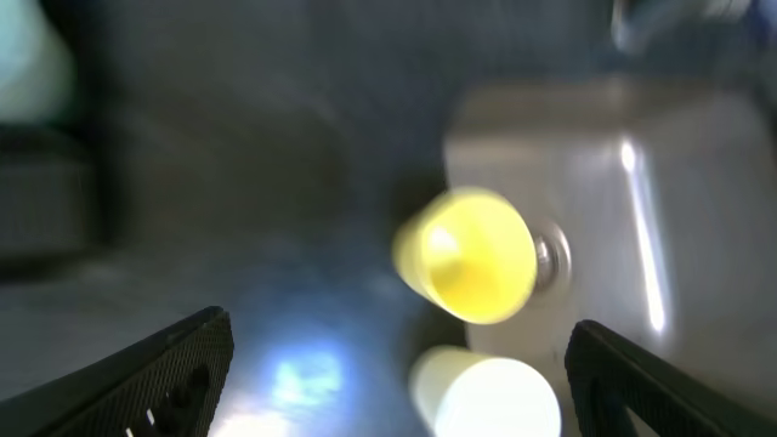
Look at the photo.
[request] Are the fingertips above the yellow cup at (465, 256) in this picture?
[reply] no
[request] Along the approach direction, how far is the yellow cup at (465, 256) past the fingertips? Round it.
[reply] ~0.18 meters
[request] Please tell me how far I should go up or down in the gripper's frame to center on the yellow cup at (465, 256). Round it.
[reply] down: 0.08 meters
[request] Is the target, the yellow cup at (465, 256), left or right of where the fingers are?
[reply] right
